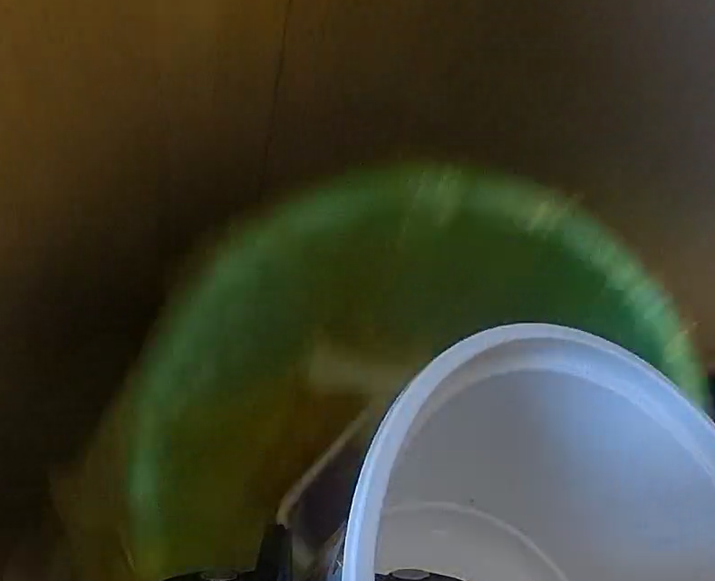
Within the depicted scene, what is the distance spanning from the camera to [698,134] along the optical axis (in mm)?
249

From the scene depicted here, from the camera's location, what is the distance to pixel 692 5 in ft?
0.649

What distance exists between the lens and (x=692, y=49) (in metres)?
0.214

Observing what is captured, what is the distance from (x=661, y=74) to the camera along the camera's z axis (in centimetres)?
23.3

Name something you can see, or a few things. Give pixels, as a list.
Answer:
- green bin (212, 363)
- cup (574, 472)
